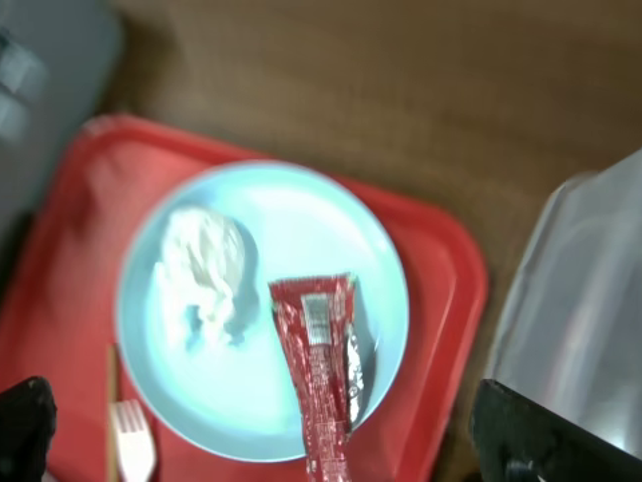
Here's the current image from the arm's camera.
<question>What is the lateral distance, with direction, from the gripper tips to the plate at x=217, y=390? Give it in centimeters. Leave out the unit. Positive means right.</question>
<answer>-3.0</answer>
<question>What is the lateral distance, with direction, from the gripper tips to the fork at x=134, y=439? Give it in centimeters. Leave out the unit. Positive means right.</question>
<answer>-8.6</answer>
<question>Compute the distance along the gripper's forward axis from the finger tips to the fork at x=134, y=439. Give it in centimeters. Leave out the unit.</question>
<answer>13.5</answer>
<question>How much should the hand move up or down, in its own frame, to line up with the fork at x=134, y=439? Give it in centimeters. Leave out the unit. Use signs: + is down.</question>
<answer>17.0</answer>
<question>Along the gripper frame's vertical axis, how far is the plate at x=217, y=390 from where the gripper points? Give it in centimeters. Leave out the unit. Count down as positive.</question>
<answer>13.8</answer>
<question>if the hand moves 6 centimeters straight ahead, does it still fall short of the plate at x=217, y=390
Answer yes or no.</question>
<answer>Yes</answer>
